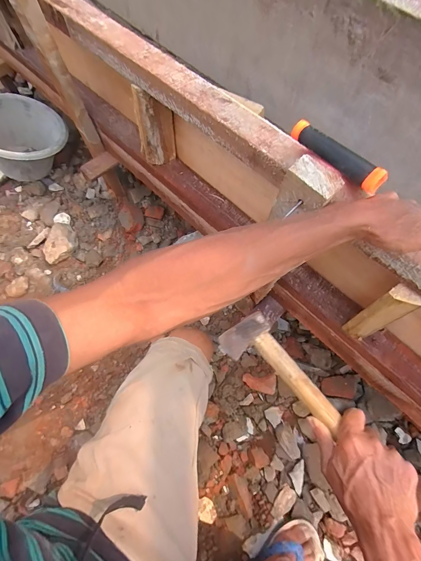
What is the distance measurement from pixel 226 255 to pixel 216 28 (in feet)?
2.634

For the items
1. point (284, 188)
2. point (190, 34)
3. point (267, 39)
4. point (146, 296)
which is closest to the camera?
point (146, 296)

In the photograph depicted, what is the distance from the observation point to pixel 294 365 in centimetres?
40.3

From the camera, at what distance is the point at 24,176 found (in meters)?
0.938

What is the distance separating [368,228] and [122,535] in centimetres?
48.3

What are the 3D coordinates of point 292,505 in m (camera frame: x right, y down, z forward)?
(0.182, 0.500, 0.656)

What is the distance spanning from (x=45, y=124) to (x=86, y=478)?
3.374 ft

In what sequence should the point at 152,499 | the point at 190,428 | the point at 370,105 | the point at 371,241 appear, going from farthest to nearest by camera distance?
the point at 370,105 → the point at 190,428 → the point at 152,499 → the point at 371,241

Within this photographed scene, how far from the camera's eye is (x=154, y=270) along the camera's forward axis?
0.243m

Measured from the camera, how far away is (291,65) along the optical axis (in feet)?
2.074

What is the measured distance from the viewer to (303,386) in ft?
1.270

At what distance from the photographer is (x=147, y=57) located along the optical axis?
1.577ft

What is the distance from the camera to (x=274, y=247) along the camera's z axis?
0.276 meters

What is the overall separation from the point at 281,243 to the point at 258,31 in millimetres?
649

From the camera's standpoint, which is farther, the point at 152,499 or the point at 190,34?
the point at 190,34

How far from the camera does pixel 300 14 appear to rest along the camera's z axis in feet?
1.830

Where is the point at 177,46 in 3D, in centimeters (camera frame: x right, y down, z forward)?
(-10.5, -74.0, 93.3)

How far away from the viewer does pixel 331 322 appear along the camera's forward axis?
0.549m

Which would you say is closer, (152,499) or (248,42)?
(152,499)

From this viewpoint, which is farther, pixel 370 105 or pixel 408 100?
pixel 370 105

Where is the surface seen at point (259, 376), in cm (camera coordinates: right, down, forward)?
(12.9, 25.3, 77.6)

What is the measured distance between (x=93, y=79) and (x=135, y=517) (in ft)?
3.515

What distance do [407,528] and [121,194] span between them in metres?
1.015
